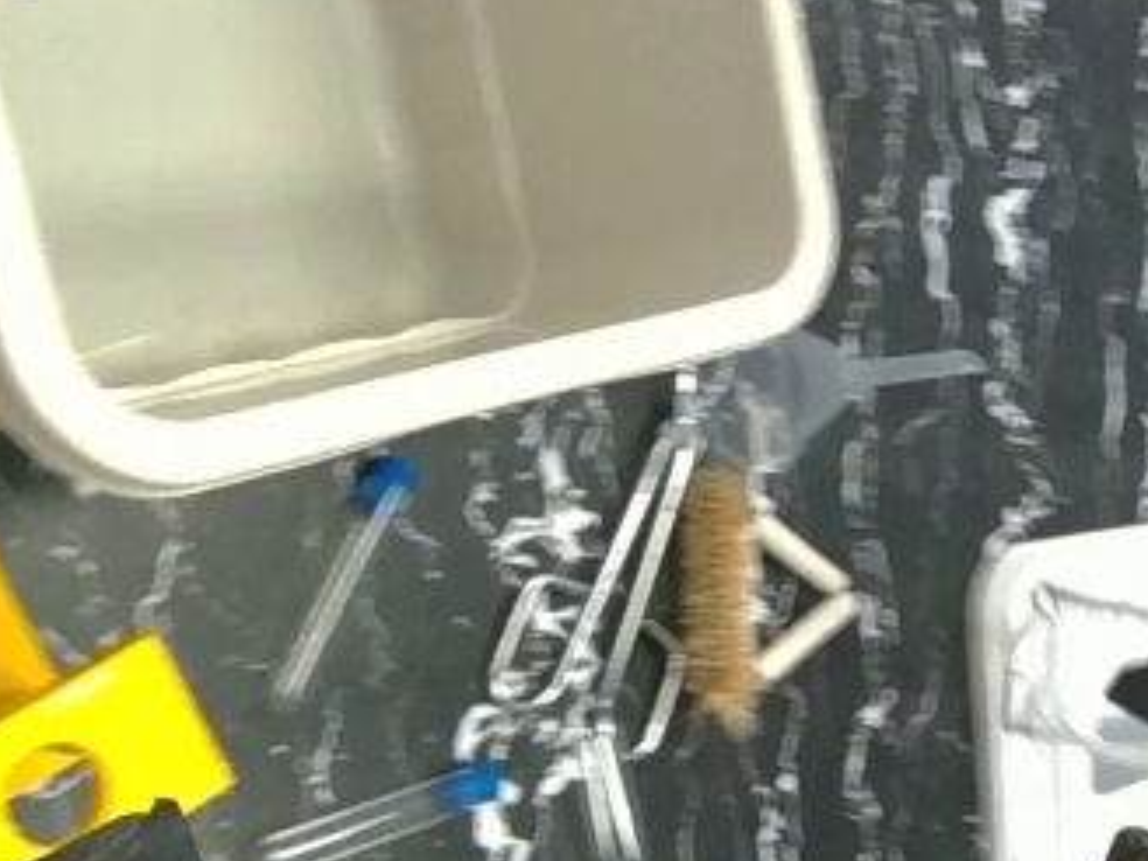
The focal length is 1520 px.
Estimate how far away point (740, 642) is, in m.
0.544
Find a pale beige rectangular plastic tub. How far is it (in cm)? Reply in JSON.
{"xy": [348, 173], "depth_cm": 45.0}
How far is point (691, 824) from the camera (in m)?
0.558
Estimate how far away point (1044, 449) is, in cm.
70.6
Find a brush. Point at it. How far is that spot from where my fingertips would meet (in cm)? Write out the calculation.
Where the fingertips would meet: pixel (631, 822), depth ~ 14.9 cm
Brush: pixel (719, 502), depth ~ 54.1 cm
Forward = object depth - fingertip depth = 54.1 - 14.9 = 39.2 cm
Right of the fingertips ~ 2.5 cm
Down from the fingertips ~ -6.7 cm
Straight-line distance = sqrt(forward**2 + right**2 + down**2) = sqrt(39.2**2 + 2.5**2 + (-6.7)**2) = 39.8 cm
